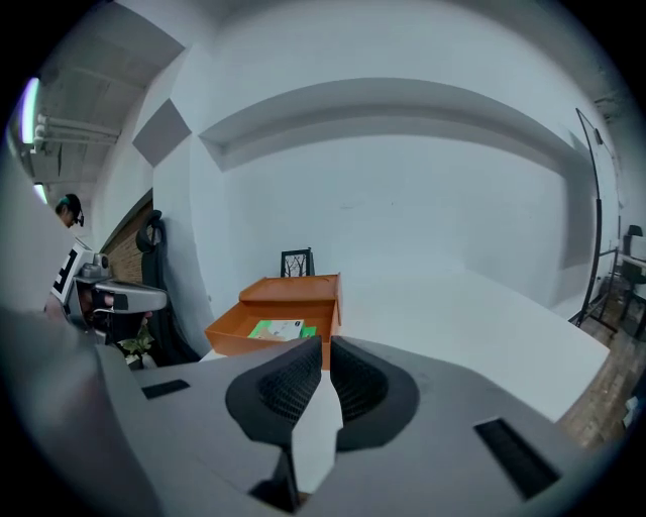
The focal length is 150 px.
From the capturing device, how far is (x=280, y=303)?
0.352m

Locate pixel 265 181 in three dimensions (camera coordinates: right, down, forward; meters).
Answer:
(-0.270, -0.359, 0.641)

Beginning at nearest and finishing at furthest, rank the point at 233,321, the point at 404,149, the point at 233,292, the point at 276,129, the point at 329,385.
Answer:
1. the point at 329,385
2. the point at 233,321
3. the point at 404,149
4. the point at 276,129
5. the point at 233,292

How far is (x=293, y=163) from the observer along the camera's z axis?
1.988 ft

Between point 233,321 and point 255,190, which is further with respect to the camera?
point 255,190

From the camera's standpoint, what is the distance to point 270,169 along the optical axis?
62.7cm

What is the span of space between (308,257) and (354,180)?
368 mm

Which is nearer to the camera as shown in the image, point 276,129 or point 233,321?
point 233,321

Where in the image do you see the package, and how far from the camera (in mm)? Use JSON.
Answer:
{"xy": [277, 328], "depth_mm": 291}

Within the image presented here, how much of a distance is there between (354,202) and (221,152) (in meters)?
0.774

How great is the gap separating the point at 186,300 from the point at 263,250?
0.506 meters

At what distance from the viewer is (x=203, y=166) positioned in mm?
552

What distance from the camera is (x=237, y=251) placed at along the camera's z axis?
732 mm

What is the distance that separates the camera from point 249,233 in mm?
701

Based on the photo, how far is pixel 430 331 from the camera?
0.256m

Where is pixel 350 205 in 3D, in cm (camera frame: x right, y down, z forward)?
(10.9, -21.7, 60.1)

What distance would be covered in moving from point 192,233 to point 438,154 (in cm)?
111.8

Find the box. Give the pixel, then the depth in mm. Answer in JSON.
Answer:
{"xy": [285, 299], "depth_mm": 343}

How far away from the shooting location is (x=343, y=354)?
80mm
